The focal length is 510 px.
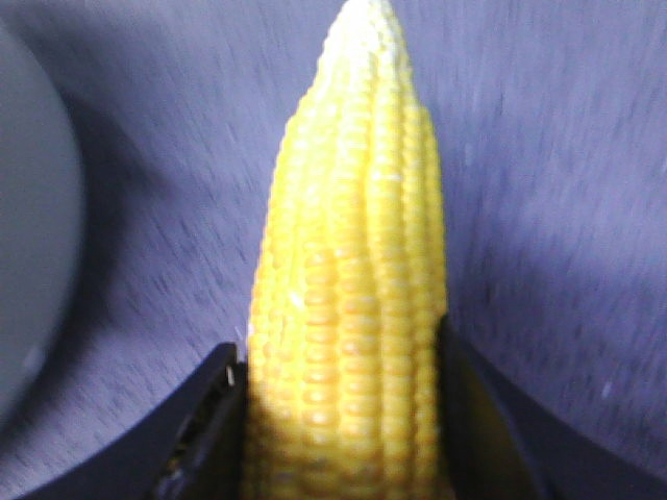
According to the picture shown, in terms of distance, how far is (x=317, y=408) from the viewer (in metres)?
0.086

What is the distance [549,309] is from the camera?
0.200m

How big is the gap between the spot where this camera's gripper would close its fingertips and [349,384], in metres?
0.031

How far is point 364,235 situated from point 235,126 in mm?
173

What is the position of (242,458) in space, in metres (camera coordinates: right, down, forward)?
(-0.012, 0.030, 0.071)

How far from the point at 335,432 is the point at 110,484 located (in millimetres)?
34

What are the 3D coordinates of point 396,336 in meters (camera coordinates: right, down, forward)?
(0.012, 0.018, 0.092)

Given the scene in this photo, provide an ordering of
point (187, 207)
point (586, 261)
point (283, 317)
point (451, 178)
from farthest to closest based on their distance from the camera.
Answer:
point (187, 207), point (451, 178), point (586, 261), point (283, 317)

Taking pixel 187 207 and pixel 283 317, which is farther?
pixel 187 207

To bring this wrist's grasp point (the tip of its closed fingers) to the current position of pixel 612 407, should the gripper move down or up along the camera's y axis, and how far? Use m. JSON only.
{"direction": "down", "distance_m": 0.029}

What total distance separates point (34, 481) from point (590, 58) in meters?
0.301

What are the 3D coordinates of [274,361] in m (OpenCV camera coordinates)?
(-0.010, 0.022, 0.093)

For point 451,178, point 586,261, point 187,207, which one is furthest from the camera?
point 187,207

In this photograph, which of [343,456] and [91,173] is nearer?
[343,456]

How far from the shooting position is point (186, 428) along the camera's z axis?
2.99 inches

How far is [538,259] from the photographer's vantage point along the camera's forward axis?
0.678 ft

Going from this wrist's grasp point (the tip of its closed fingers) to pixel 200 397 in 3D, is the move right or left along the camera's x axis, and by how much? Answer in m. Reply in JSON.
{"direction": "left", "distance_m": 0.024}

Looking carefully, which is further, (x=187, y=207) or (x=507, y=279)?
(x=187, y=207)

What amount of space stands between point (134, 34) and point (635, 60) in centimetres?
24.8

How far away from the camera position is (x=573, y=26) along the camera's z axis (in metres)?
0.233

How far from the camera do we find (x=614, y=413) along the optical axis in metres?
0.186

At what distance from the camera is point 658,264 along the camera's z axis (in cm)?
19.8

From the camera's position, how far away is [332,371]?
8.7 centimetres

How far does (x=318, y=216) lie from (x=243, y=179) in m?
0.150

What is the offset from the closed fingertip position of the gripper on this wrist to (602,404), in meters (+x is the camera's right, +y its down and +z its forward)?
(0.096, 0.028, 0.071)

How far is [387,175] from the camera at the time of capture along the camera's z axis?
0.343ft

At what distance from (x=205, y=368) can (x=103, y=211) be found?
0.607 ft
